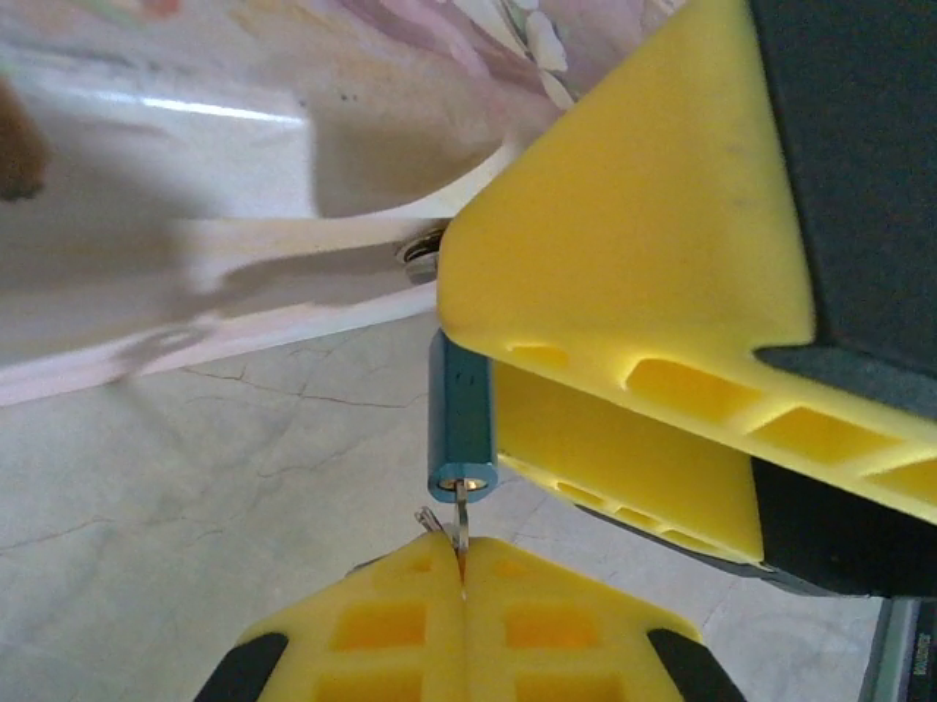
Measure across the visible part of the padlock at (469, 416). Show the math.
Real size ≈ 1.0 cm
Opposite edges: (429, 416), (492, 416)
Size in pixels = 492 − 429 = 63 px
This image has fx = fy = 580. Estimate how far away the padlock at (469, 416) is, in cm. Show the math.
Distance = focal length × real size / size in pixels = 580 × 1.0 / 63 = 9.2 cm
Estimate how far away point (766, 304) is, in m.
0.042
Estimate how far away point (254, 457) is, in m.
0.122
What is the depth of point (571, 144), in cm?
6.2
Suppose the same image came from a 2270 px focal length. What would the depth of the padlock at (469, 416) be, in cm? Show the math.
Distance = focal length × real size / size in pixels = 2270 × 1.0 / 63 = 36.0 cm
